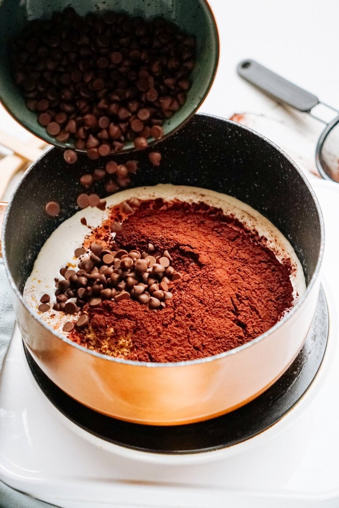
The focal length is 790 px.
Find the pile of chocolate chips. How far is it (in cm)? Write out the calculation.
Position in the image: (103, 77)
Edge pixels: (14, 74), (190, 80)
Apparent size = √((190 − 14)² + (80 − 74)²) = 176 px
Physical size ≈ 10.5 cm
Depth = focal length × physical size ÷ apparent size = 790 × 10.5 ÷ 176 = 47.1 cm
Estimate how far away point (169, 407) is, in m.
0.42
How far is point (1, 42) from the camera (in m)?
0.46
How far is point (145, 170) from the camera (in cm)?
58.5
